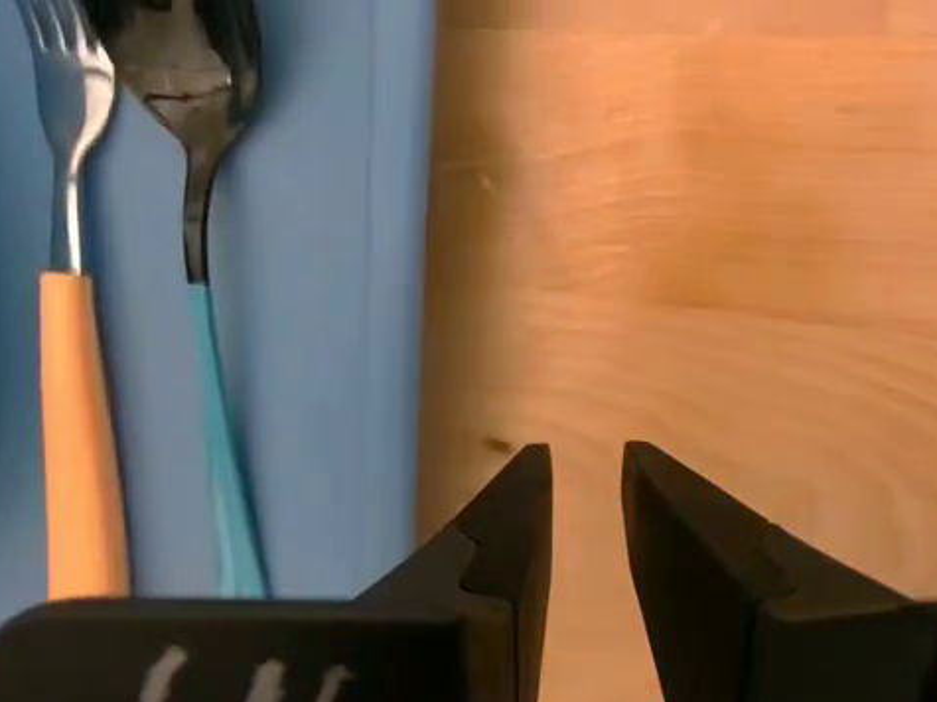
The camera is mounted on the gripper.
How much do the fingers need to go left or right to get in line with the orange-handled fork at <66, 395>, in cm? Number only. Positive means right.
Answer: -12.1
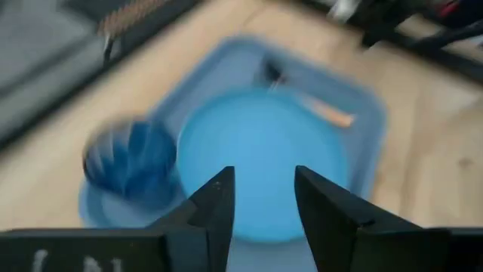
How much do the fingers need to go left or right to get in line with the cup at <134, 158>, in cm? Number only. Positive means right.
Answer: -11.9
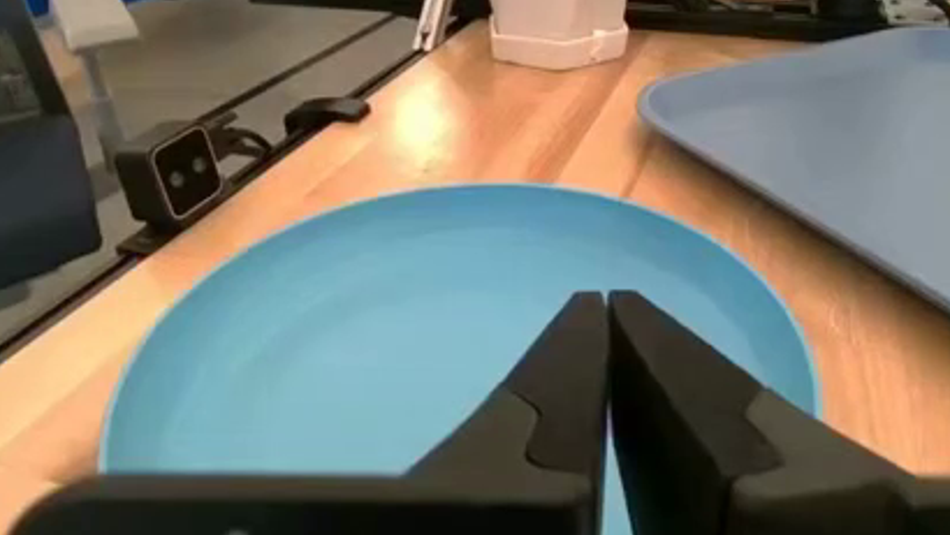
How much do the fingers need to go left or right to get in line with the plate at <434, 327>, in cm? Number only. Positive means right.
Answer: -5.4
